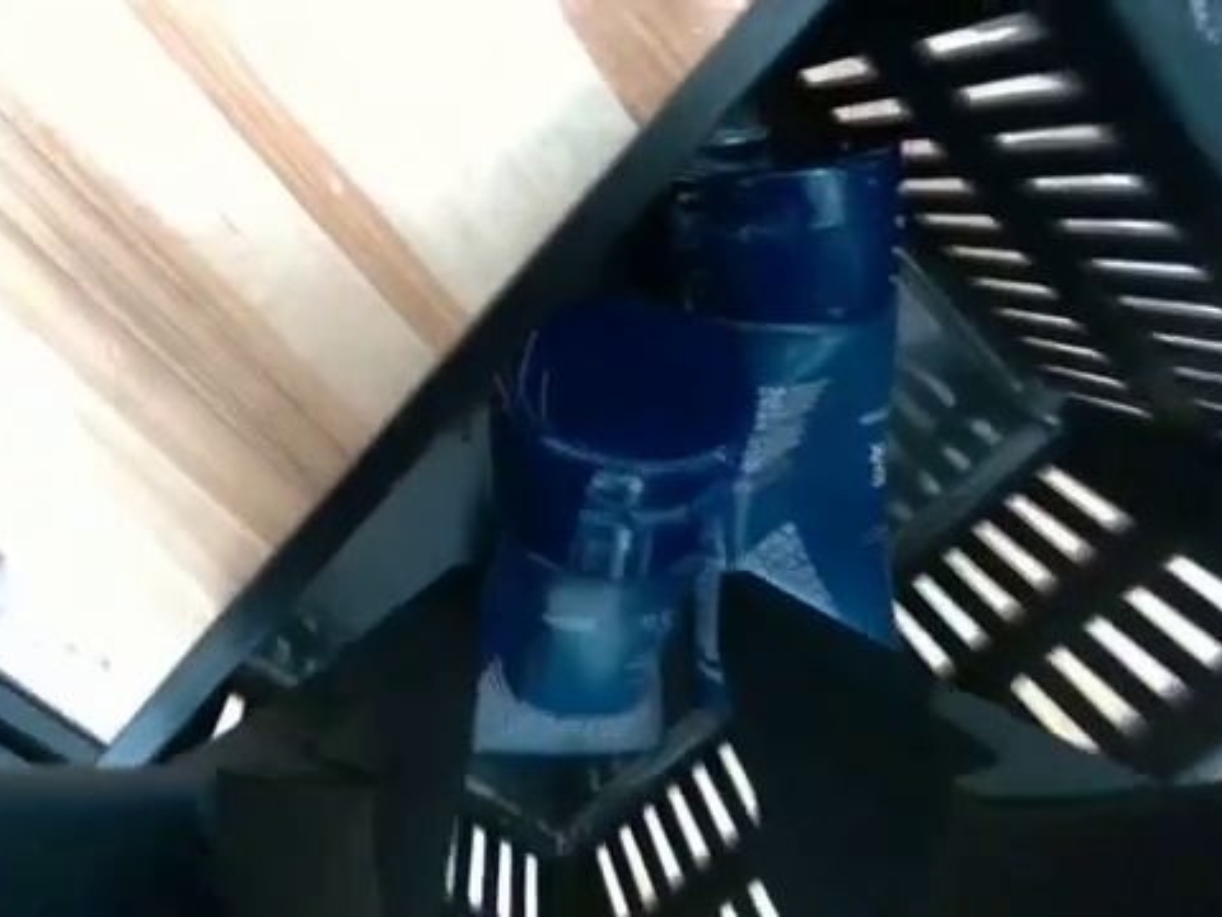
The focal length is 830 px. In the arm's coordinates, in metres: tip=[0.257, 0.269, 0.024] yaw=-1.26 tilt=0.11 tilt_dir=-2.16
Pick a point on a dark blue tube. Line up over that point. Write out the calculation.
Dark blue tube: at (596, 533)
Spot straight below the gripper: (602, 603)
Offset right in the image ≈ -0.003 m
Offset up in the image ≈ 0.017 m
Image right, in the arm's axes = (cos(yaw), sin(yaw)) = (cos(-1.26), sin(-1.26)) = (0.306, -0.952)
Image up, in the arm's axes = (-sin(yaw), cos(yaw)) = (0.952, 0.306)
Move = offset right * image right + offset up * image up = -0.003 * (0.306, -0.952) + 0.017 * (0.952, 0.306) = (0.015, 0.008) m
Goal = tip + move = (0.257, 0.269) + (0.015, 0.008) = (0.272, 0.277) m
Length of the move = sqrt(0.015^2 + 0.008^2) = 0.017 m
Lined up to begin with (within 0.02 m)? 0.017 < 0.02, so yes
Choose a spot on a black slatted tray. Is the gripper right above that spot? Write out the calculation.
Black slatted tray: at (1083, 380)
Spot straight below the gripper: (602, 603)
Offset right in the image ≈ 0.079 m
Offset up in the image ≈ 0.020 m
Image right, in the arm's axes = (cos(yaw), sin(yaw)) = (cos(-1.26), sin(-1.26)) = (0.306, -0.952)
Image up, in the arm's axes = (-sin(yaw), cos(yaw)) = (0.952, 0.306)
Move = offset right * image right + offset up * image up = 0.079 * (0.306, -0.952) + 0.020 * (0.952, 0.306) = (0.043, -0.069) m
Goal = tip + move = (0.257, 0.269) + (0.043, -0.069) = (0.300, 0.200) m
Length of the move = sqrt(0.043^2 + (-0.069)^2) = 0.081 m
Lined up (within 0.02 m)? 0.081 >= 0.02, so no
